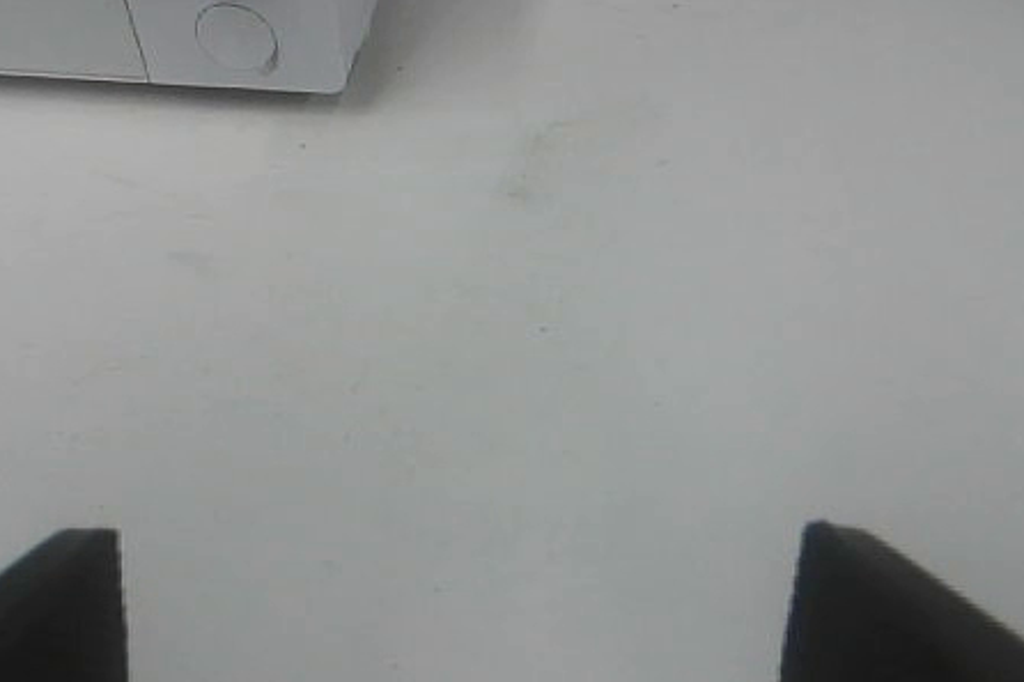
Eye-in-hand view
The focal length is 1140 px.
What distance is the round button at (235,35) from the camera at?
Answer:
The round button at (235,35) sits about 50.1cm away.
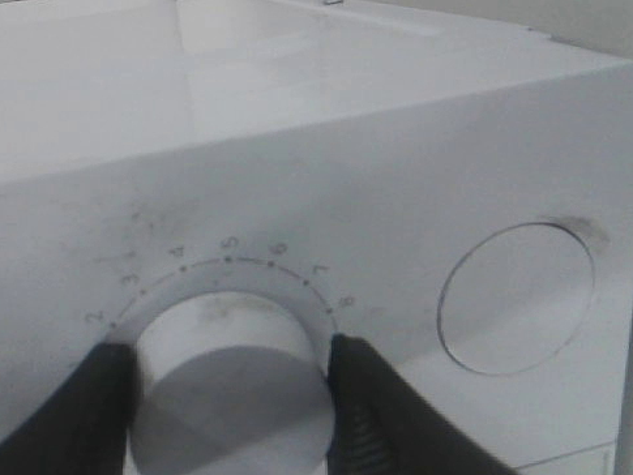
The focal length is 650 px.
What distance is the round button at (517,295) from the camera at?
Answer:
The round button at (517,295) sits about 13.5cm away.
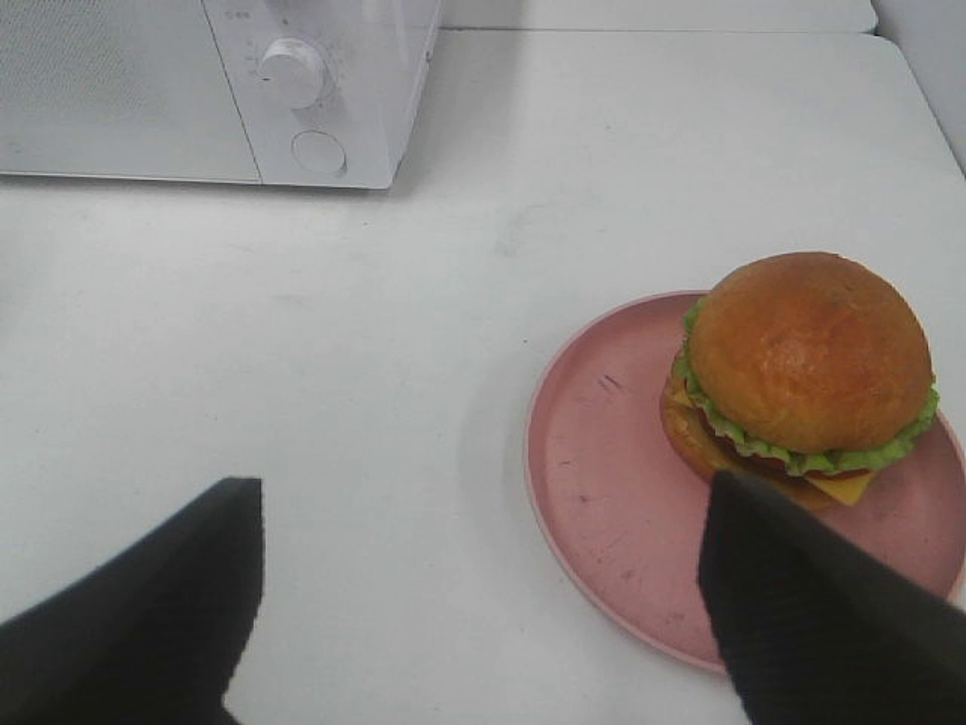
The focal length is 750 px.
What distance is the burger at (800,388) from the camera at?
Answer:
The burger at (800,388) sits about 31.6cm away.
